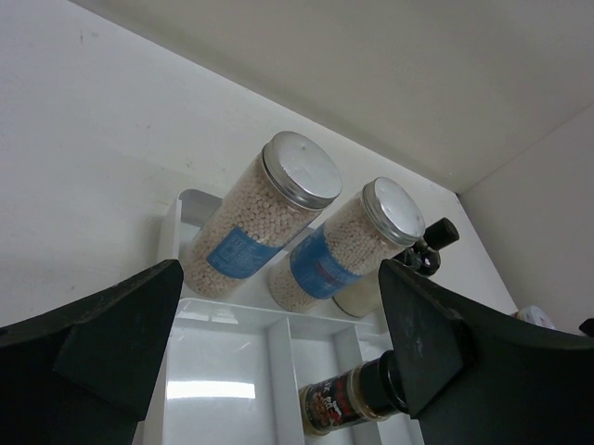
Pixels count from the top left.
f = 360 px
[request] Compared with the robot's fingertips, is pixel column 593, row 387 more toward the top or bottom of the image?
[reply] Bottom.
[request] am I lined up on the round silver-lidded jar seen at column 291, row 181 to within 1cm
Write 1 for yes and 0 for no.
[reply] 0
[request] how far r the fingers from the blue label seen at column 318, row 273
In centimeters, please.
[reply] About 16.8cm.
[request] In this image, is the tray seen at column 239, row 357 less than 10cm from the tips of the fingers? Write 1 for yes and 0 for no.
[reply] 0
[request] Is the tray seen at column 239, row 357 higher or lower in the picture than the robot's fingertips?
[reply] Lower.
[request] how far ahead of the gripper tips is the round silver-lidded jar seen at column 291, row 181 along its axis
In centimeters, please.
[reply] About 7.7cm.
